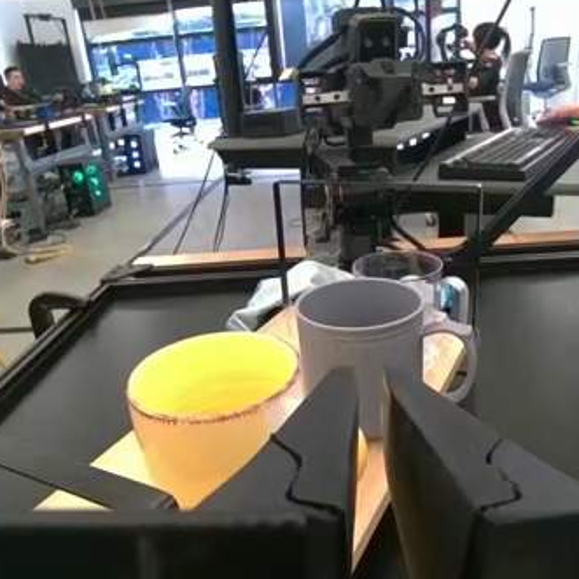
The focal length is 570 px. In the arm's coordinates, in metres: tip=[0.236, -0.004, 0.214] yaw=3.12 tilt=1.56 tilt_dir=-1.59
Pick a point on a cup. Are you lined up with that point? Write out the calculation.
Cup: pixel (210, 385)
Where the gripper would land if it went straight down: below the image
Gap right in the image ≈ -0.074 m
Gap up in the image ≈ 0.167 m
Image right, in the arm's axes = (cos(yaw), sin(yaw)) = (cos(3.12), sin(3.12)) = (-1.000, 0.022)
Image up, in the arm's axes = (-sin(yaw), cos(yaw)) = (-0.022, -1.000)
Move = gap right * image right + gap up * image up = -0.074 * (-1.000, 0.022) + 0.167 * (-0.022, -1.000) = (0.070, -0.169) m
Goal = tip + move = (0.236, -0.004) + (0.070, -0.169) = (0.306, -0.173) m
Length of the move = sqrt(0.070^2 + (-0.169)^2) = 0.183 m
Lined up (within 0.02 m)? 0.183 >= 0.02, so no
